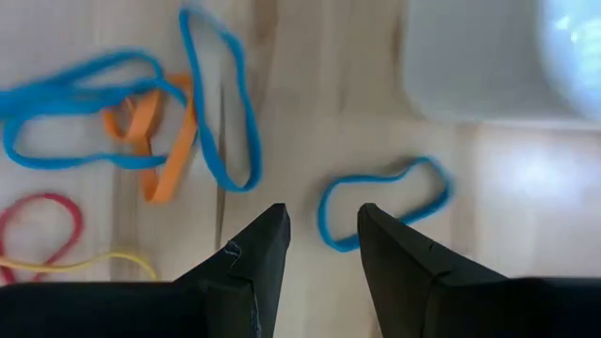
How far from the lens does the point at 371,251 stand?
0.09 m

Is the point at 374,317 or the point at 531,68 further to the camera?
the point at 374,317

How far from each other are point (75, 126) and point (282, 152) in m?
0.09

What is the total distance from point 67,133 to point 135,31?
0.05 m

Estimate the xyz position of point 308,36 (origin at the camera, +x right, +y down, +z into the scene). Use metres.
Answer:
(0.004, -0.061, 0.142)

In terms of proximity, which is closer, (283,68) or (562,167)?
(283,68)

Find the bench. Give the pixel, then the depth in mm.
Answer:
(300, 104), 143 mm

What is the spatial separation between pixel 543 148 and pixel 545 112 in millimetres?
106

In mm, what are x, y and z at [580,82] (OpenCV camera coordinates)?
(66, -20, 72)

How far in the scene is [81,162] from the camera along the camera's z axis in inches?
4.95

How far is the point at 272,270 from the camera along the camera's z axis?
7.5 centimetres

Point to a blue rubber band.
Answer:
[380,200]

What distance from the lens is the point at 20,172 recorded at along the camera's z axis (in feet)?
0.40

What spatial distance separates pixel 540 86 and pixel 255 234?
8.3 cm

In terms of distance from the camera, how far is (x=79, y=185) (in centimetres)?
12.7

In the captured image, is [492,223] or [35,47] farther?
[492,223]

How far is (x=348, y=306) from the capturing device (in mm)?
154

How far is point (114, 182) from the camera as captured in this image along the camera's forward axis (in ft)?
0.42

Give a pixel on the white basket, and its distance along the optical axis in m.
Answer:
(499, 56), 0.086 m

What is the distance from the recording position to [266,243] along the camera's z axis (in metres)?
0.07
